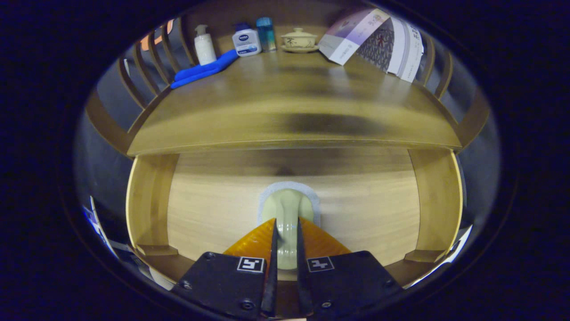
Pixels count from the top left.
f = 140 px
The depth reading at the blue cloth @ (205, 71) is 7.6 in.
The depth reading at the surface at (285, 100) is 5.5 in.
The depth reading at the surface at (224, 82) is 7.0 in.
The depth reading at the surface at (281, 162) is 9.0 in.
